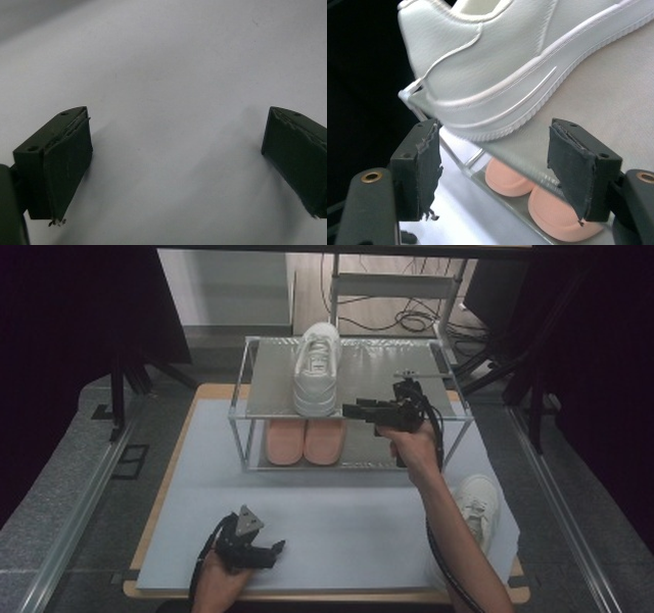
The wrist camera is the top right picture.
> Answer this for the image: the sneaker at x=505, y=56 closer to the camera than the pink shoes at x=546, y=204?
yep
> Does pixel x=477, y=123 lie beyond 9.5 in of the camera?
nope
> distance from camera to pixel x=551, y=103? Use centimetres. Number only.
17.0
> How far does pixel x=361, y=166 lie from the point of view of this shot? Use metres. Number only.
1.227
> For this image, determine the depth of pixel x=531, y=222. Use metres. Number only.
0.296
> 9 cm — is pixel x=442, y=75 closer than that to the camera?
nope
